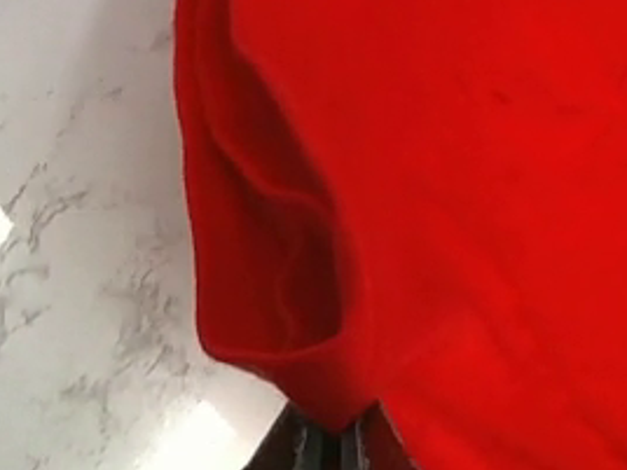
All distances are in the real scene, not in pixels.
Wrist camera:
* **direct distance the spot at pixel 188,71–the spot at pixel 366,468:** 156 mm.
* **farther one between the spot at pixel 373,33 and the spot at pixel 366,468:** The spot at pixel 373,33.
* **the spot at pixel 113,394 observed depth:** 273 mm.
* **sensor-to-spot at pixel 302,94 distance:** 265 mm.
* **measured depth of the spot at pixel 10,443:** 260 mm.
